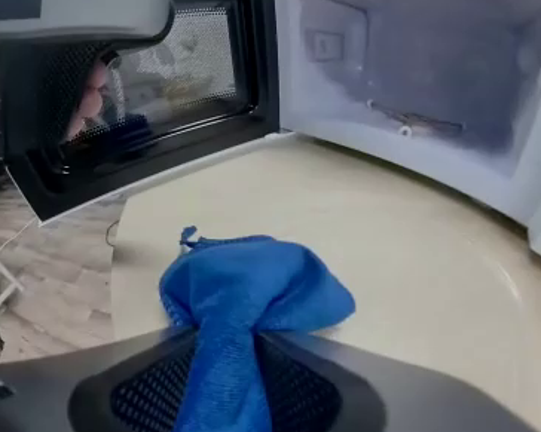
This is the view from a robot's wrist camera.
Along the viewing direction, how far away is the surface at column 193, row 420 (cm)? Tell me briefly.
7.7 centimeters or so.
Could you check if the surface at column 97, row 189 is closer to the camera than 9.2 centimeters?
No
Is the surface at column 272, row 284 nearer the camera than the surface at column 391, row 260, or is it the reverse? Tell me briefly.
The surface at column 272, row 284, I think.
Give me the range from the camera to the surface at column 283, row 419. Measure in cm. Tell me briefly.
About 8.0 centimeters from the camera.
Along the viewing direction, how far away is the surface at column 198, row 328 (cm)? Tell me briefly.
9.8 centimeters or so.
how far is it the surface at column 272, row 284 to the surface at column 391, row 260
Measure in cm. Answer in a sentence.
It comes to 10.9 centimeters.
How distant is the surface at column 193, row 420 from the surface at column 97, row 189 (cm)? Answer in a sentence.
That's roughly 24.2 centimeters.
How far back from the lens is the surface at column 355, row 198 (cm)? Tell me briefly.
23.1 centimeters or so.
